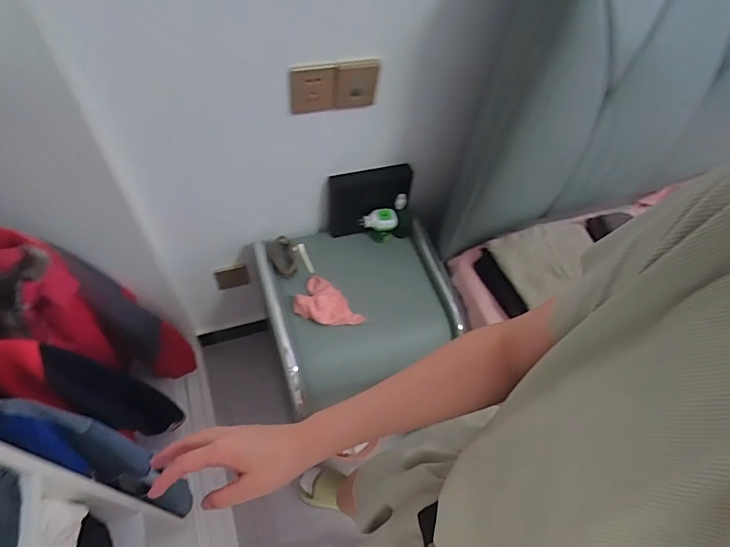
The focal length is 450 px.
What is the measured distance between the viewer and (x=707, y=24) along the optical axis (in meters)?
0.86

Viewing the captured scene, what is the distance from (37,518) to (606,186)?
4.084 ft

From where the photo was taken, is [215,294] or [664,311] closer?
[664,311]

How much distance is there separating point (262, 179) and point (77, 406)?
59.7 cm

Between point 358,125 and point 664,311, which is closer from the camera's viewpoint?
point 664,311

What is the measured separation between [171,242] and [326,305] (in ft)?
1.31

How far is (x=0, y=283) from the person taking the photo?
670 millimetres

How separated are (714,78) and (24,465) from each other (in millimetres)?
1300

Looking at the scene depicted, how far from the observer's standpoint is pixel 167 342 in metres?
1.19

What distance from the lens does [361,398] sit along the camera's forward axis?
0.41 metres

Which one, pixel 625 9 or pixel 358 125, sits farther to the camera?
pixel 358 125

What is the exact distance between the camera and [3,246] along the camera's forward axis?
72.4 centimetres

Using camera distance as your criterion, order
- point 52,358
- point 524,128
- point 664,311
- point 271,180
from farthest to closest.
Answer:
point 271,180, point 524,128, point 52,358, point 664,311

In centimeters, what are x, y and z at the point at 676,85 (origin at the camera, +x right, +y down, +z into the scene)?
(60.6, -36.0, 93.5)

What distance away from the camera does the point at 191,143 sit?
3.043 feet

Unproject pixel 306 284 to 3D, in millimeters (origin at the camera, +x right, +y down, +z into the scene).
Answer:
(-142, 32, 1062)

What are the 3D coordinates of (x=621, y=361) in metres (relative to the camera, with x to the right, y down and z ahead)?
(0.143, 0.050, 0.249)

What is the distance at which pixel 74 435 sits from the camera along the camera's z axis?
2.223 feet

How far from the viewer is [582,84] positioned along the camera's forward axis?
2.793 ft

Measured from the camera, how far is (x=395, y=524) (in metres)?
0.47

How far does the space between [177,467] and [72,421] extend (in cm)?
42.4

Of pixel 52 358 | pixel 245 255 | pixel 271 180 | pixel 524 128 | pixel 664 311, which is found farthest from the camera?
pixel 245 255

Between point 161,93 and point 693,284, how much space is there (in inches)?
32.02
